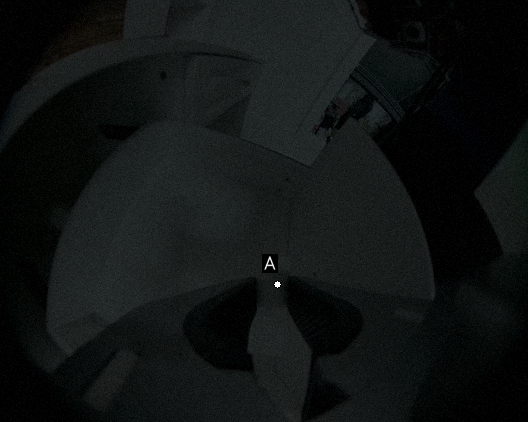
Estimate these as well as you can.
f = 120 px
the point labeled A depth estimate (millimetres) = 103
